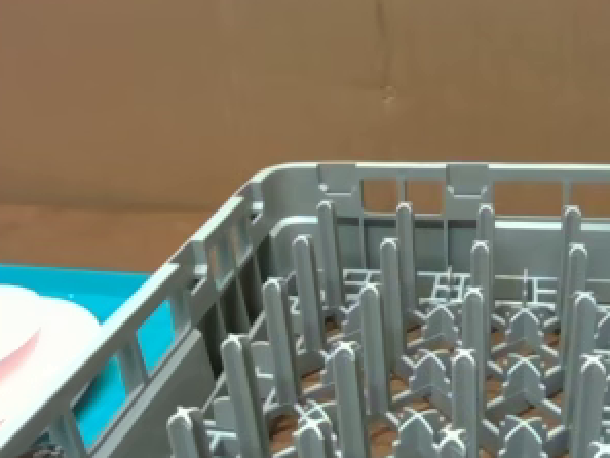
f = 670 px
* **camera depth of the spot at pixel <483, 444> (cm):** 33
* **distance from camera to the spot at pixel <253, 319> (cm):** 45
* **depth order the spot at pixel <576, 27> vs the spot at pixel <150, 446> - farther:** spot at pixel <576, 27>
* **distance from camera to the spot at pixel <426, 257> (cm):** 49
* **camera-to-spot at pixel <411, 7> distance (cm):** 55
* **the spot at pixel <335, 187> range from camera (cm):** 49
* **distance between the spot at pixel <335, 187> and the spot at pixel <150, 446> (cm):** 23
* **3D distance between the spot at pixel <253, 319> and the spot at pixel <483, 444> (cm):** 18
